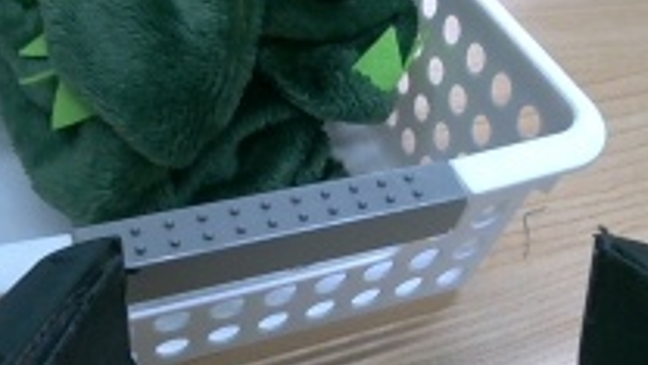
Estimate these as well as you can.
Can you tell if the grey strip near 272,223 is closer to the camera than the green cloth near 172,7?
Yep.
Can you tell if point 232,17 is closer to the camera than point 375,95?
Yep.
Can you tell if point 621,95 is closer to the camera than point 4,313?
Nope.
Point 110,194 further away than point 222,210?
Yep.
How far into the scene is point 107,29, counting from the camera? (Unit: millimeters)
I'd estimate 145 mm.
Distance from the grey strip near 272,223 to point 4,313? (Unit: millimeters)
Best guess: 62 mm.
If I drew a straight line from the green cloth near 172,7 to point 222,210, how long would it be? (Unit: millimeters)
About 50 mm, straight-line.
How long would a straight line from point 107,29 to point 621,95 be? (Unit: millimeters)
I get 241 mm.
